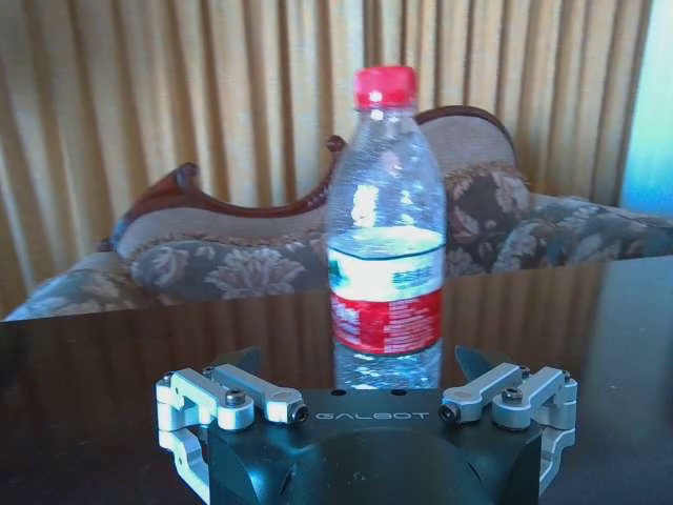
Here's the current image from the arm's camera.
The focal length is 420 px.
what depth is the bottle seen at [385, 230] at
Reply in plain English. Approximately 0.2m.
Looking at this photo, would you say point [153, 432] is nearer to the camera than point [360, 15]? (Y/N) Y
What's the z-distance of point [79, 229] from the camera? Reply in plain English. Somewhere near 2.0m.
